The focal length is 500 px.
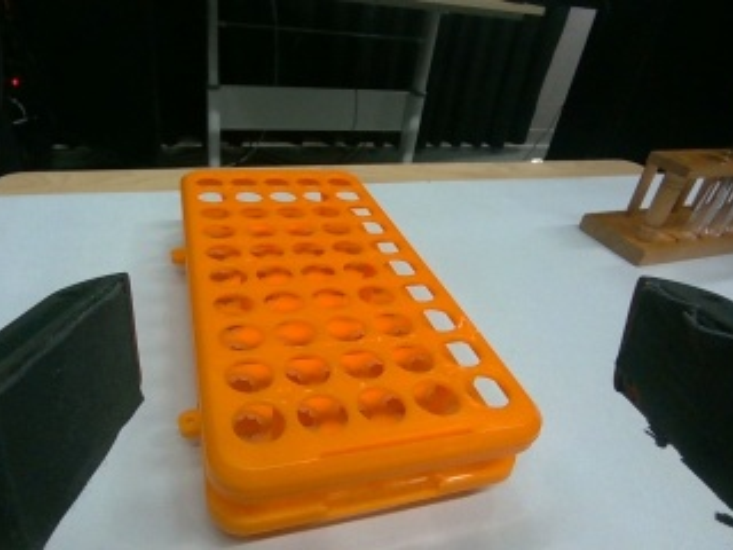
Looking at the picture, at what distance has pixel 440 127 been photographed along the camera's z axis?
8.479 ft

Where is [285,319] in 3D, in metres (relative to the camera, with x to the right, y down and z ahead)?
(-0.036, 0.020, 0.219)

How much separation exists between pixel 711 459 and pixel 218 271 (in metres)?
0.210

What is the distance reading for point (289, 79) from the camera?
198.1cm

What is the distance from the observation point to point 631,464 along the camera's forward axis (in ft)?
0.803

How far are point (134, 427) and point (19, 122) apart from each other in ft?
5.774

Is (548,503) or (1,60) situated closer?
(548,503)

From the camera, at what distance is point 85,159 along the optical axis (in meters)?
1.799

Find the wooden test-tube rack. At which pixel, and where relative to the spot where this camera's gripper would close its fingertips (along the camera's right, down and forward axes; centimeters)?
(699, 225), offset (29.2, -5.1, 34.5)

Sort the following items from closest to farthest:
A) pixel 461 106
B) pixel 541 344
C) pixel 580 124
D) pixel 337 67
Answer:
pixel 541 344 → pixel 580 124 → pixel 337 67 → pixel 461 106

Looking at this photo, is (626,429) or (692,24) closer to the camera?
(626,429)

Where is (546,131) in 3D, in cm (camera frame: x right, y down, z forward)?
(101.3, -81.3, 290.2)

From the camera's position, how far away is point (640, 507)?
0.225m

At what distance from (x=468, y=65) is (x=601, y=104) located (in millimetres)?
1135

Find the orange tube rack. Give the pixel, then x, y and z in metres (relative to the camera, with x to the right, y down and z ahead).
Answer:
(326, 344), at (-0.017, 0.029, 0.208)

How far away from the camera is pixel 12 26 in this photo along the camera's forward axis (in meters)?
1.574

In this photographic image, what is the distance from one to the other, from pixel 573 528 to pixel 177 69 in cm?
216.1

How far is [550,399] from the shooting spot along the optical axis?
0.273 metres

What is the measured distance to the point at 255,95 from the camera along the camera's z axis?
1.701 meters
